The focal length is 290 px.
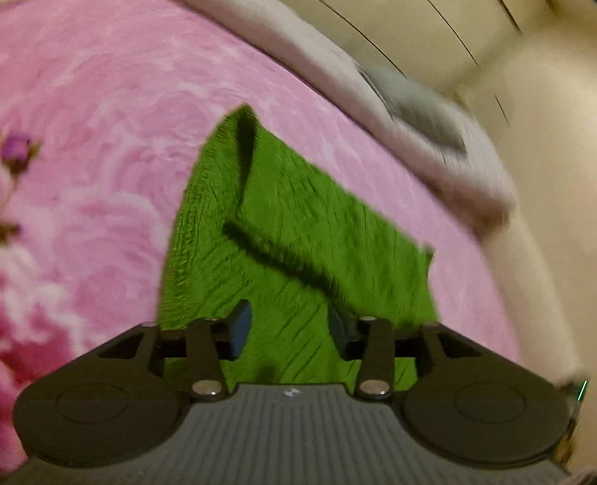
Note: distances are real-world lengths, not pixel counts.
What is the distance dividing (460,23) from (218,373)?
2571 mm

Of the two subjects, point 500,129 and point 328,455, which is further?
point 500,129

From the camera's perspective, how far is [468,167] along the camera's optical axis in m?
0.908

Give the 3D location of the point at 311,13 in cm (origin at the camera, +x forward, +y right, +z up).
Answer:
(153.0, 10.3, 159.7)

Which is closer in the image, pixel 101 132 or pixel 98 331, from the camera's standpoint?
pixel 98 331

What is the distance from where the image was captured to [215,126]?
0.320 meters

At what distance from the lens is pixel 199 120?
306 millimetres

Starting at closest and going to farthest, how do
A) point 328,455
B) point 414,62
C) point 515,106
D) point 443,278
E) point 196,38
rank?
point 328,455 → point 196,38 → point 443,278 → point 515,106 → point 414,62

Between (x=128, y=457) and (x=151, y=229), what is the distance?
181mm

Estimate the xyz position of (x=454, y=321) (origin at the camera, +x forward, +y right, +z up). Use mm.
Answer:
(507, 320, -162)

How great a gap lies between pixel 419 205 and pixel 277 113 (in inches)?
19.44

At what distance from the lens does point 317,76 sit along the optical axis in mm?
673

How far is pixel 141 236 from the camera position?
0.181 metres

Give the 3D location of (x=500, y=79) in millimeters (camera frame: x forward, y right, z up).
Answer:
(1551, 1605, 1270)

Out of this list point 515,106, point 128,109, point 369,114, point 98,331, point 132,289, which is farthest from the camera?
point 515,106

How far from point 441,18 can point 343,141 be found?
1963 mm

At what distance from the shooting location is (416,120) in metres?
0.832

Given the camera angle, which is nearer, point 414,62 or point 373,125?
point 373,125

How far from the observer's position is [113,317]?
0.139 meters

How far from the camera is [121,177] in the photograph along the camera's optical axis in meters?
0.191

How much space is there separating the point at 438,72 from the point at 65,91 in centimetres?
249.3

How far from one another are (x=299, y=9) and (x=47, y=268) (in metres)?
2.146

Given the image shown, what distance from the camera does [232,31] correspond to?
56.6 centimetres
